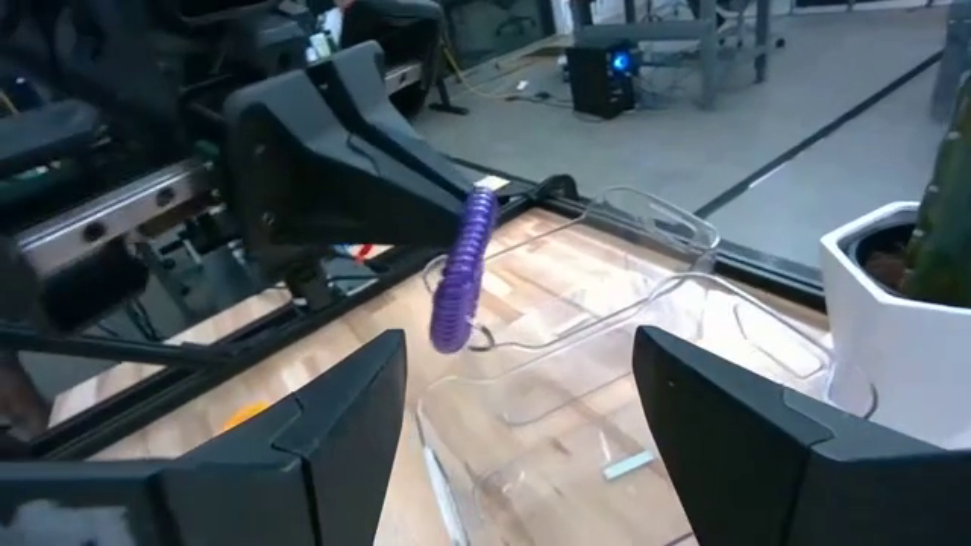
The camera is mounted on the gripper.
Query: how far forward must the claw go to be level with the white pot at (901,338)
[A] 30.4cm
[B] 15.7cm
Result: B
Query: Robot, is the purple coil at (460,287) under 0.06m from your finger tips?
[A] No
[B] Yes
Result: B
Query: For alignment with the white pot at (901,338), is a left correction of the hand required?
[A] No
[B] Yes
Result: A
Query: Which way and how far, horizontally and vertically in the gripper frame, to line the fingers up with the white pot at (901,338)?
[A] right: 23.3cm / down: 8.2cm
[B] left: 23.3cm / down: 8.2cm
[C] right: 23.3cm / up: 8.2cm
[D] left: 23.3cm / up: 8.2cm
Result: A
